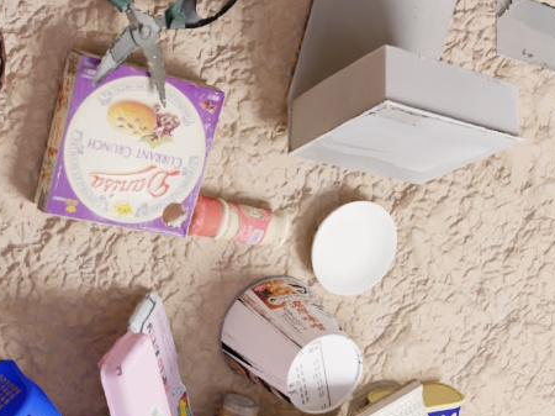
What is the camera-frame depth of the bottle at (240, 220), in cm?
112.2
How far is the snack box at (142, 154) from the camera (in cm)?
104.1
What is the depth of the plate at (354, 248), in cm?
120.6
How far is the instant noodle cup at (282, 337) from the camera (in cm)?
116.7
